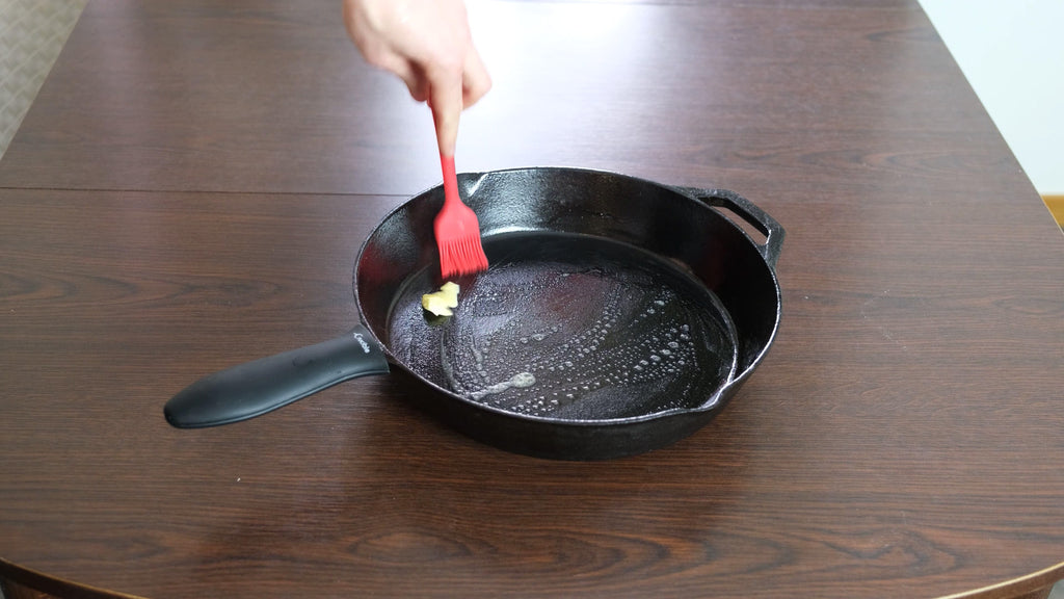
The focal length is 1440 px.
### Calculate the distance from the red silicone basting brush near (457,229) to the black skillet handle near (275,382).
~0.244 metres

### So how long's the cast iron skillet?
~0.442 metres

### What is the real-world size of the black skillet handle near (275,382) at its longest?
~0.135 metres

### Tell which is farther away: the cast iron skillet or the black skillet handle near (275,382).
the cast iron skillet

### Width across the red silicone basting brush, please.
~0.032 metres

